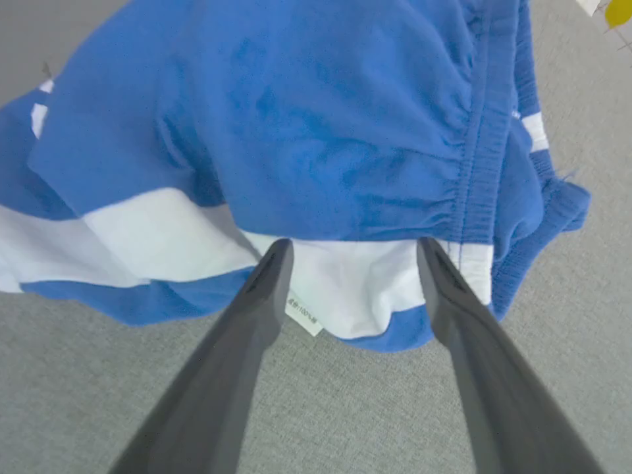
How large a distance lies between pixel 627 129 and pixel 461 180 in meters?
0.192

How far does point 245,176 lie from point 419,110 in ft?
0.264

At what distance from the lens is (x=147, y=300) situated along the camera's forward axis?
0.444ft

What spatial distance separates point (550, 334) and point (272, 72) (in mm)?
209

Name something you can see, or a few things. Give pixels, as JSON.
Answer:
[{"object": "small white tag", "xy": [305, 316]}]

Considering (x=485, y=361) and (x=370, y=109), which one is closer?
(x=485, y=361)

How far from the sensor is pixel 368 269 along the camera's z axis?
5.45 inches

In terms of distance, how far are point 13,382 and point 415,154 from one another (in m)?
0.209

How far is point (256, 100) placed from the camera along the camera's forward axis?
0.134 meters

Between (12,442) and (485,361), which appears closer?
(485,361)

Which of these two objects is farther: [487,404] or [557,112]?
[557,112]

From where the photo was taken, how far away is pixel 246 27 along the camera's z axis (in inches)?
5.19

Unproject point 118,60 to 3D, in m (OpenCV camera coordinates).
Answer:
(-0.079, -0.071, 0.131)

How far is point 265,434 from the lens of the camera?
0.157 metres

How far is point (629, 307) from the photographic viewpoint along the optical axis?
0.194 metres

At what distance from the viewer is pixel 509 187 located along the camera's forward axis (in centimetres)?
14.0

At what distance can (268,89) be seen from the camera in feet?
0.441

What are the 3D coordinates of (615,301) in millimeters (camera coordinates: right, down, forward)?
(197, 43, 192)
